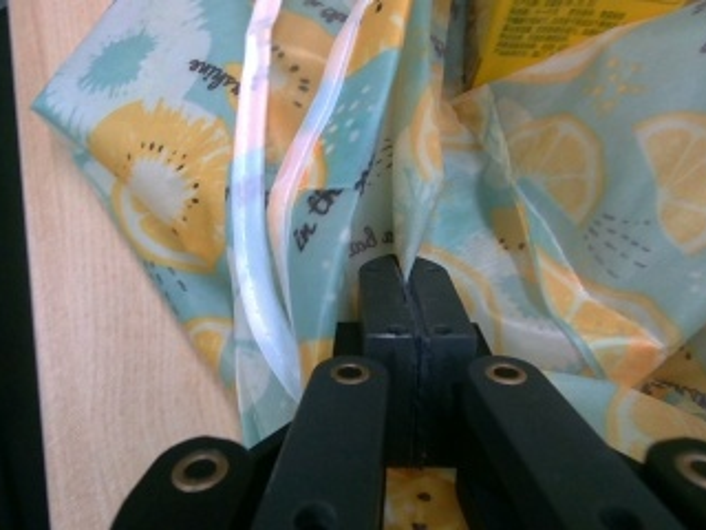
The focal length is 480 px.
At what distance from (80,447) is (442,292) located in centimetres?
8.9

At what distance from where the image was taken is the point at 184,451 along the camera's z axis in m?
0.059

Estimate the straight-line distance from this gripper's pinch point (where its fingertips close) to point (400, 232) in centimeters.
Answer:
1.8

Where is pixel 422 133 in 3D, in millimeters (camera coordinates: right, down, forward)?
(14, -26, 95)

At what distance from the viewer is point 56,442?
0.109m

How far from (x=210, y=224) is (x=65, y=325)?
4.5cm

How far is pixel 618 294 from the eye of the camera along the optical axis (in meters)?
0.101

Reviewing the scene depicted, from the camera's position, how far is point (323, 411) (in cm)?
6.3

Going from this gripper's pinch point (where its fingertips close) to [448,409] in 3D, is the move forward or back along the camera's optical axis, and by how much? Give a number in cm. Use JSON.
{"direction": "back", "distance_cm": 3.3}

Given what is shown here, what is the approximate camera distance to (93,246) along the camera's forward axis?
127 millimetres

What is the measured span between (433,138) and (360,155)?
0.020m

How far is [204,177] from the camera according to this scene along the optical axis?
0.379ft

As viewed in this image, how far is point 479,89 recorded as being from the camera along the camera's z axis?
0.140 meters

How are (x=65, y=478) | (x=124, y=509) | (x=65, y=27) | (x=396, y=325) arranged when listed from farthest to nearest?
(x=65, y=27), (x=65, y=478), (x=396, y=325), (x=124, y=509)

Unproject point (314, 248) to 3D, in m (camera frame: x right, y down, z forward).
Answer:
(-0.007, -0.003, 0.089)

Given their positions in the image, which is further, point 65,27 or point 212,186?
point 65,27

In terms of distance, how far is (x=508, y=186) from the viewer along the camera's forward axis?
5.30 inches

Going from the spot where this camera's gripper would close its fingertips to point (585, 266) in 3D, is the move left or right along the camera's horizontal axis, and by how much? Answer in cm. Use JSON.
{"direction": "right", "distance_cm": 4.3}

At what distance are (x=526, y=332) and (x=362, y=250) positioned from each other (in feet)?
0.128

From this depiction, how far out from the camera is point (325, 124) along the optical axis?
0.372 feet

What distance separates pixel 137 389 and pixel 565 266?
0.344 feet

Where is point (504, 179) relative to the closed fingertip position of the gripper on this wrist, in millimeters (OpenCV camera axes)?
(33, -31, 23)

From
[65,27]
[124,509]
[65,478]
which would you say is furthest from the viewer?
[65,27]

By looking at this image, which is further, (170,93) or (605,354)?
(170,93)

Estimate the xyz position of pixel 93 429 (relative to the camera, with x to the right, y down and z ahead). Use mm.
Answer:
(-60, 38, 111)

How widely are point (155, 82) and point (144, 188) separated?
0.094 ft

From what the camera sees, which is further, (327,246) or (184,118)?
(184,118)
